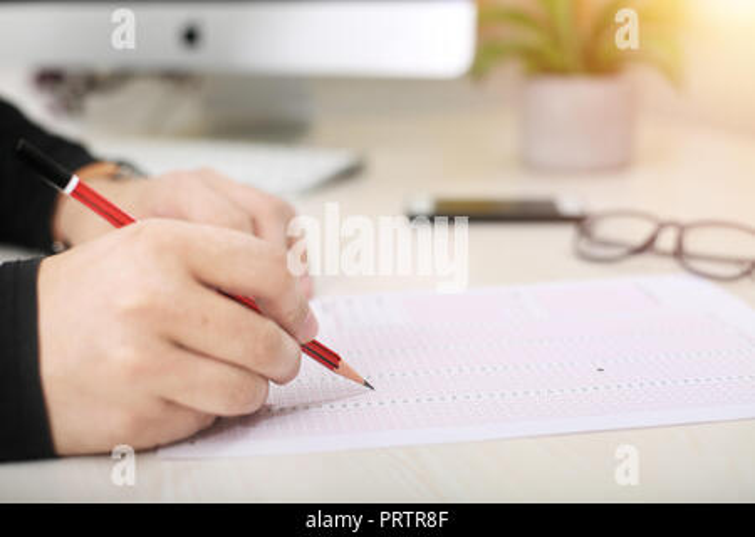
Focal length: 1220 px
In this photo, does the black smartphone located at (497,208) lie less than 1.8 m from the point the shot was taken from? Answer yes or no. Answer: yes
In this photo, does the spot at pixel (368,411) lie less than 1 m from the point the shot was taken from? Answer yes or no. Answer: yes
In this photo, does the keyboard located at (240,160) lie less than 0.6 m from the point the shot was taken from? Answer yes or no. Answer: no
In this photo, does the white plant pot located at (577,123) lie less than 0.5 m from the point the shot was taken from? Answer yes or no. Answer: no
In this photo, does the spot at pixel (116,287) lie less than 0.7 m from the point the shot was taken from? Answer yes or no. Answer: yes
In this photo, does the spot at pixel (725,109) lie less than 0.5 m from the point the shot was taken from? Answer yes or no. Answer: no
